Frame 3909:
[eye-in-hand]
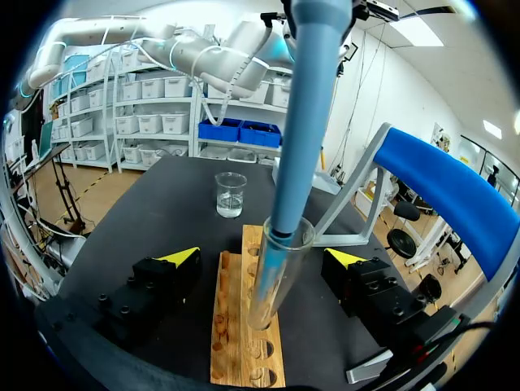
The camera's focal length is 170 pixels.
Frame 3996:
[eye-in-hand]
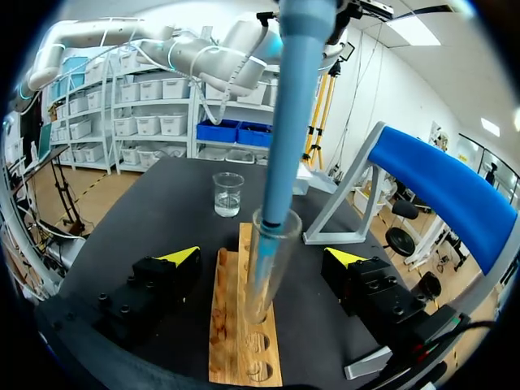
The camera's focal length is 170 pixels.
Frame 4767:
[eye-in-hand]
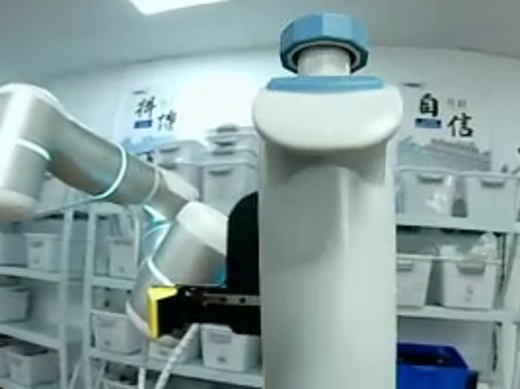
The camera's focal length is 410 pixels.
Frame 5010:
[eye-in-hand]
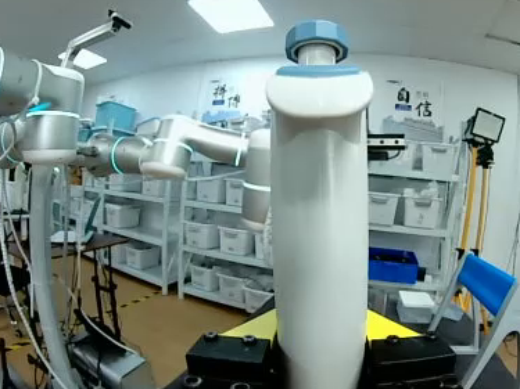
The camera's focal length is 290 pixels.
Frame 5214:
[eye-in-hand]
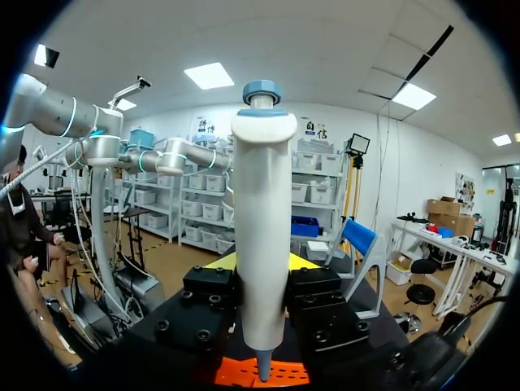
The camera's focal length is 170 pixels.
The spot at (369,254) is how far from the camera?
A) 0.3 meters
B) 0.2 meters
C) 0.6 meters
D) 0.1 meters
A) 0.3 meters
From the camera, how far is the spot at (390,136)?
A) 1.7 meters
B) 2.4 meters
B) 2.4 meters
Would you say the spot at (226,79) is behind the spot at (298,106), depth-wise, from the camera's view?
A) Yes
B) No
B) No
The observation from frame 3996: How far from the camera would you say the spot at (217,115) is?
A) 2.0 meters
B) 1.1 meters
A) 2.0 meters
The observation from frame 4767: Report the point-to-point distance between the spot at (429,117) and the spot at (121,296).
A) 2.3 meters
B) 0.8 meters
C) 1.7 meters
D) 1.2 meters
A) 2.3 meters
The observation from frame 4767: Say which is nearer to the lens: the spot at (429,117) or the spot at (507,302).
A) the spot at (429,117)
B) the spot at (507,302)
B) the spot at (507,302)
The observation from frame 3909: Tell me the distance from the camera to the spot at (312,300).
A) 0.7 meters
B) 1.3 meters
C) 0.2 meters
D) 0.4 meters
C) 0.2 meters
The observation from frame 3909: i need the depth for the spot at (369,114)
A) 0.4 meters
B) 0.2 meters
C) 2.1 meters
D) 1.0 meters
C) 2.1 meters
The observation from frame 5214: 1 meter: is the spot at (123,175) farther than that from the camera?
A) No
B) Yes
B) Yes
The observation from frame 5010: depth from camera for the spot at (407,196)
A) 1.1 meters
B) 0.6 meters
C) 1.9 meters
C) 1.9 meters
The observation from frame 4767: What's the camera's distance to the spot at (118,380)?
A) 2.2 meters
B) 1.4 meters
A) 2.2 meters
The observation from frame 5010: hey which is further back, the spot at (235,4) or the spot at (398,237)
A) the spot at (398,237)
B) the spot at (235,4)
A) the spot at (398,237)
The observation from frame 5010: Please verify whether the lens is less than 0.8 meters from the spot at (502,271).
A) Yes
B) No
A) Yes
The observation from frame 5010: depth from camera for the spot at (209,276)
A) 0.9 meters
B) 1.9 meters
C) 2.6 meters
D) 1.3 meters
C) 2.6 meters
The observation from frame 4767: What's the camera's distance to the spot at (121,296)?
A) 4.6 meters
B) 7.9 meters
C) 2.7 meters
C) 2.7 meters
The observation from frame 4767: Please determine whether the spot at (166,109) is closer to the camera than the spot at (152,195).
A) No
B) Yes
A) No
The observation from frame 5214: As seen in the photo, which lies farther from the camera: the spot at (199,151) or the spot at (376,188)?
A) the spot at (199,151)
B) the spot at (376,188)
B) the spot at (376,188)
